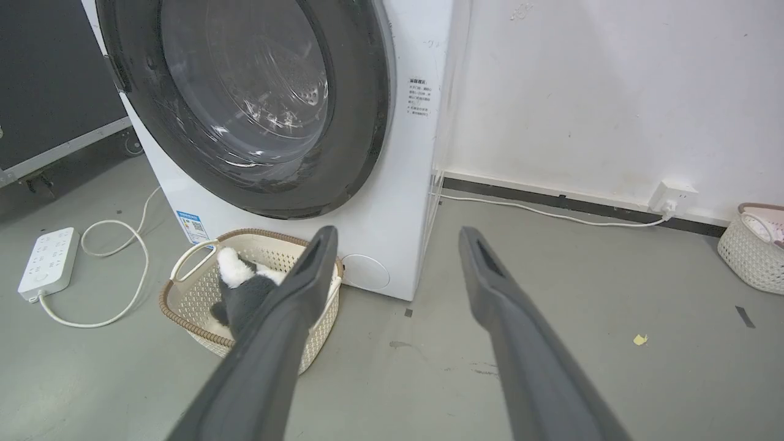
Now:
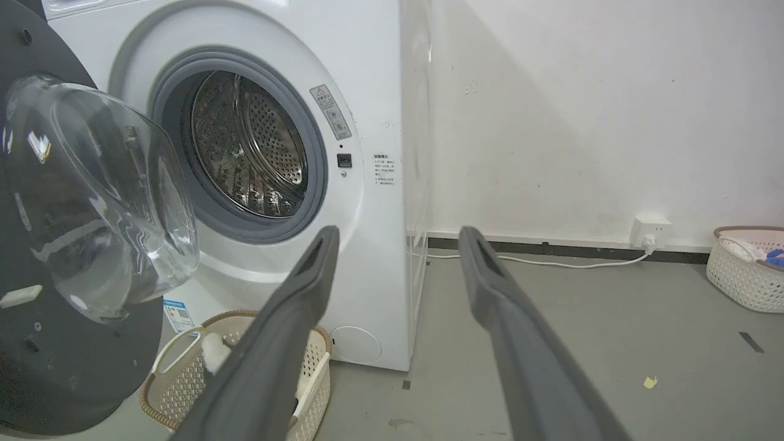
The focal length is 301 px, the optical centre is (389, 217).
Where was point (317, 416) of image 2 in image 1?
[325, 331]
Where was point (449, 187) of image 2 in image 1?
[473, 126]
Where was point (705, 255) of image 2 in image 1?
[721, 228]
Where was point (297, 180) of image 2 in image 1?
[314, 101]
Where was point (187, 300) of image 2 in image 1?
[201, 213]
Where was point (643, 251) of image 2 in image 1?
[660, 216]
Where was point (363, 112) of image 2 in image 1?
[404, 25]
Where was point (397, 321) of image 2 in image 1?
[409, 256]
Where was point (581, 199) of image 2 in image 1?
[611, 155]
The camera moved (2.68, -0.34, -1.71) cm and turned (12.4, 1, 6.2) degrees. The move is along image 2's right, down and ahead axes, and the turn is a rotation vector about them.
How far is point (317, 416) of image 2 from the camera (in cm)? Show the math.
Match in image 1: (325, 331)
Lens distortion: small
Without the rotation = (325, 331) rotated by (-12.4, -1, -6.2) degrees = (330, 422)
Shift in x = 330 − 317 = 13 px
Pixels from centre = 330 − 389 = -59 px
Depth = (focal length × move right − pixels from centre × move ahead) / shift = (301 × 2.68 − (-59) × (-1.71)) / 13 = (806.68 − 100.89) / 13 = 705.79 / 13 = 54.3 cm
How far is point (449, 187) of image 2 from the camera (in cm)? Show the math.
Match in image 1: (473, 126)
Lens distortion: small
Without the rotation = (473, 126) rotated by (-12.4, -1, -6.2) degrees = (458, 186)
Shift in x = 458 − 449 = 9 px, too small to triangulate
Depth ≈ 99.7 cm
